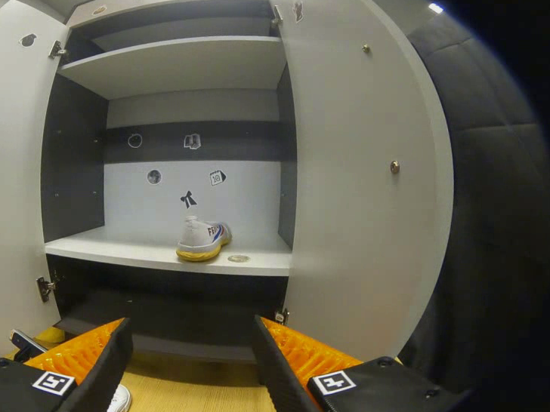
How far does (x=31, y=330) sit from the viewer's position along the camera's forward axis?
0.202 m

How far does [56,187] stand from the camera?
33.4 cm

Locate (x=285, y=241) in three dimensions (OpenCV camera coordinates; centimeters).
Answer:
(2.5, 9.1, 54.5)

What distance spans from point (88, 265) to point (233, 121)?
566mm

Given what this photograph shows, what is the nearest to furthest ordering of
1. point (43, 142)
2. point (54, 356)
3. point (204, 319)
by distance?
point (54, 356), point (43, 142), point (204, 319)

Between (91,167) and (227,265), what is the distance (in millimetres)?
451

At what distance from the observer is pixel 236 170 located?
602mm

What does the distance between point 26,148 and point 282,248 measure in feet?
1.769

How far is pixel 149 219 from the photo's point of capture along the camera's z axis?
22.58 inches

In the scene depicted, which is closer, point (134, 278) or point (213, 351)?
point (213, 351)

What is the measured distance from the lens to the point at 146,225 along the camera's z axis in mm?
573

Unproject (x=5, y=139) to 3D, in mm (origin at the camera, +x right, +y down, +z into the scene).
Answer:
(-398, -138, 180)

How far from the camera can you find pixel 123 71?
0.380 metres

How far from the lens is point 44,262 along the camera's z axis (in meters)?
0.279

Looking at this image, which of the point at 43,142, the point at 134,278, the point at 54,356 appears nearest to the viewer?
the point at 54,356

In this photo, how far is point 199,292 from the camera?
0.579 m

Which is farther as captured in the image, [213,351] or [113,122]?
[113,122]

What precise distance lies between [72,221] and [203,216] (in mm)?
332

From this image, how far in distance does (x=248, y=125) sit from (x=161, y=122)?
0.231 metres

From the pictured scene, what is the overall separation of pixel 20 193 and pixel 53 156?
0.129 m

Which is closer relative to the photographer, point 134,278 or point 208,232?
point 208,232

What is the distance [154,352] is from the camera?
12.32 inches

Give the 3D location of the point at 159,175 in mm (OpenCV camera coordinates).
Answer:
(-293, -95, 568)
